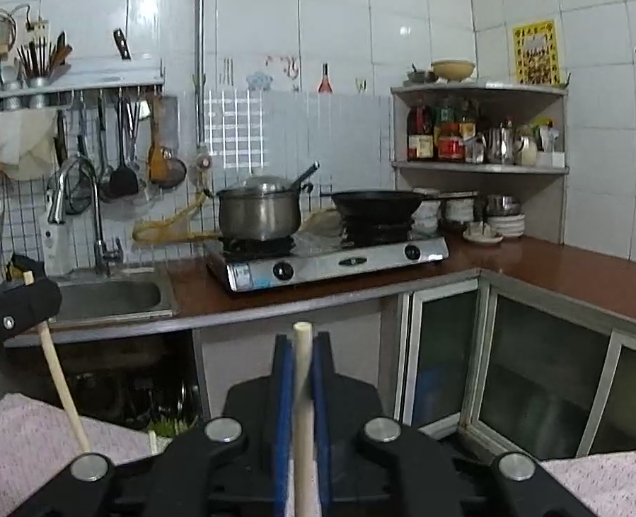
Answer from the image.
Prompt: Guess how far the surface at (575, 121) is from the lens. Answer in cm.
Response: 148 centimetres.

Prompt: Camera distance of the surface at (214, 121) (cm)?
Response: 146 centimetres.

Prompt: Estimate the camera's range to the surface at (240, 364). Answer in cm.
Response: 112 centimetres.

Prompt: So how far is the surface at (359, 182) from the surface at (151, 184) (cm)?
Response: 84 centimetres.

Prompt: The surface at (214, 121) from the surface at (240, 364), distance (cm)?
Response: 86 centimetres.

Prompt: How far off is the surface at (151, 184) from whoever took this picture (cm)?
Response: 139 centimetres.

